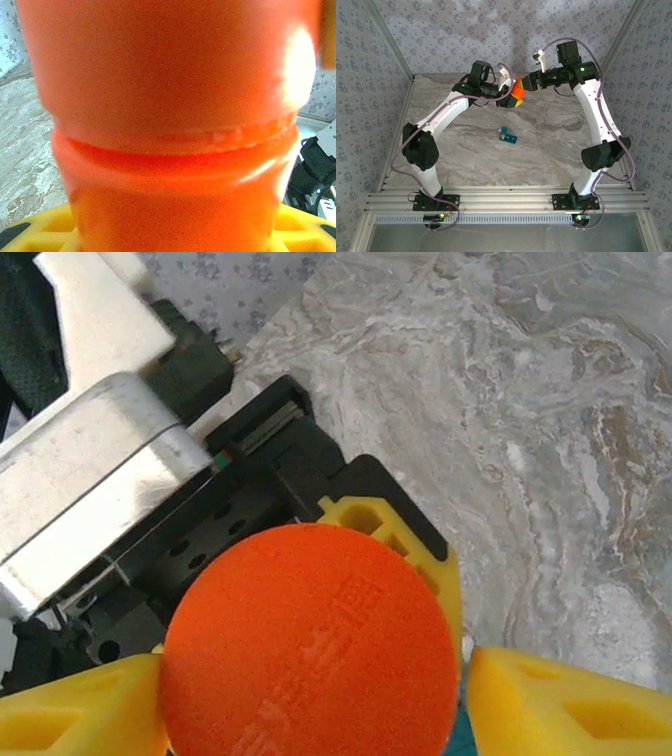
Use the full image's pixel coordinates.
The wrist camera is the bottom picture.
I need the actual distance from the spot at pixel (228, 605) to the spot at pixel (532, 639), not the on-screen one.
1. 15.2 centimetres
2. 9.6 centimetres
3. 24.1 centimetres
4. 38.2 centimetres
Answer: 4.
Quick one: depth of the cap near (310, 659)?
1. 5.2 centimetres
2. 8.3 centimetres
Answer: 2.
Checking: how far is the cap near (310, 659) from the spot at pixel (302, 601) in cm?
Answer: 0.9 centimetres
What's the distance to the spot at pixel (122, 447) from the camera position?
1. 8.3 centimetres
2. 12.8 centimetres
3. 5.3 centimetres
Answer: 1.
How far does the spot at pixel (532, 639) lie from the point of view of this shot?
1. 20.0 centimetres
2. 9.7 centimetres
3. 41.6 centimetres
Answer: 3.
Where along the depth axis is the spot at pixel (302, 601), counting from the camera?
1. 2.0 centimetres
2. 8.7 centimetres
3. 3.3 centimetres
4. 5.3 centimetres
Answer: 2.
